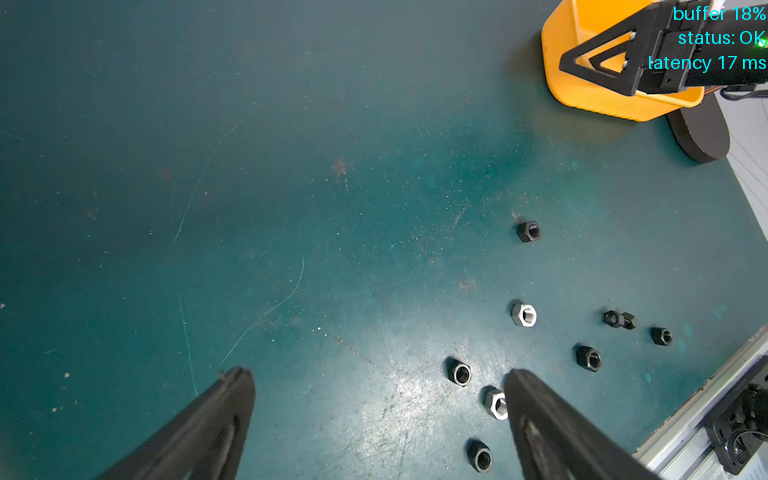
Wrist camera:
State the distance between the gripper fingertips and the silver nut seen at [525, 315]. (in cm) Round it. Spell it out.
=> twenty-nine centimetres
